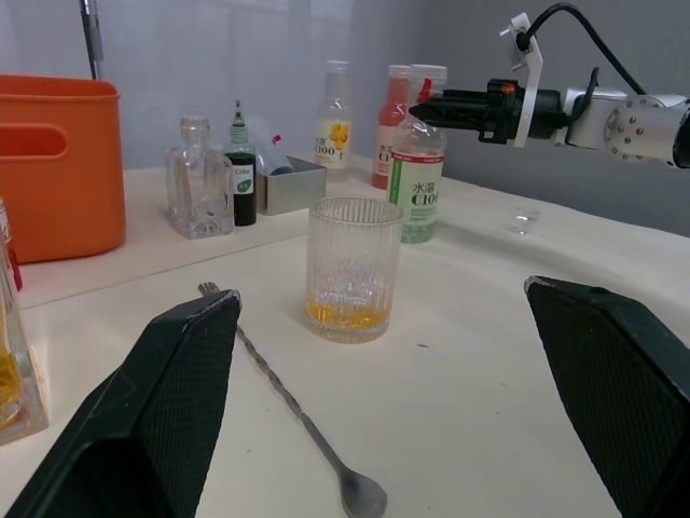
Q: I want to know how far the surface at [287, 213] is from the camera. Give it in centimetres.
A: 57.8 centimeters
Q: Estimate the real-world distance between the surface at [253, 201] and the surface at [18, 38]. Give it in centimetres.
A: 42.5 centimeters
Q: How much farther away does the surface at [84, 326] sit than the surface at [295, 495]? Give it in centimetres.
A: 11.5 centimeters
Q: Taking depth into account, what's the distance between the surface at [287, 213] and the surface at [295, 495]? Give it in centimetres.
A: 42.1 centimeters
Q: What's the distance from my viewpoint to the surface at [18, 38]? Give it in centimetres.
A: 58.8 centimeters
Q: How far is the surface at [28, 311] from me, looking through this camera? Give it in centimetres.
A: 32.5 centimeters
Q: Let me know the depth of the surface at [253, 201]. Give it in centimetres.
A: 52.0 centimeters
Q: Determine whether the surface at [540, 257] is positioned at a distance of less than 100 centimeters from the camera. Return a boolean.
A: true
